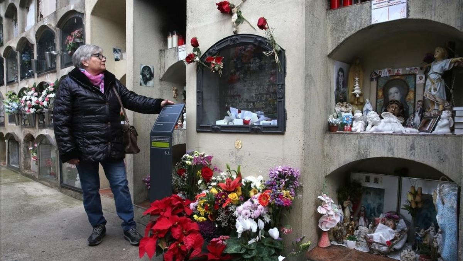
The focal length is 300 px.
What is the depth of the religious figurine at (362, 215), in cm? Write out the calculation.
Opposite edges: (362, 206), (359, 226)
Actual size: about 21.7 cm
Apparent size = sqrt((362 - 359)^2 + (226 - 206)^2) = 20 px
Distance from the camera = focal length * actual size / apparent size = 300 * 21.7 / 20 = 325.5 cm
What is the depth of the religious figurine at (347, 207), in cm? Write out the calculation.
Opposite edges: (347, 196), (347, 222)
Actual size: about 27.6 cm
Apparent size = 222 - 196 = 26 px
Distance from the camera = focal length * actual size / apparent size = 300 * 27.6 / 26 = 318.5 cm
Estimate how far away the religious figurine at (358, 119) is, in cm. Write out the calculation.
Opposite edges: (360, 110), (356, 132)
Actual size: about 21.9 cm
Apparent size = sqrt((360 - 356)^2 + (132 - 110)^2) = 22 px
Distance from the camera = focal length * actual size / apparent size = 300 * 21.9 / 22 = 298.6 cm
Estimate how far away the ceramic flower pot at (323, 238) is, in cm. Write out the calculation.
Opposite edges: (324, 231), (324, 248)
Actual size: about 16.7 cm
Apparent size = 248 - 231 = 17 px
Distance from the camera = focal length * actual size / apparent size = 300 * 16.7 / 17 = 294.7 cm
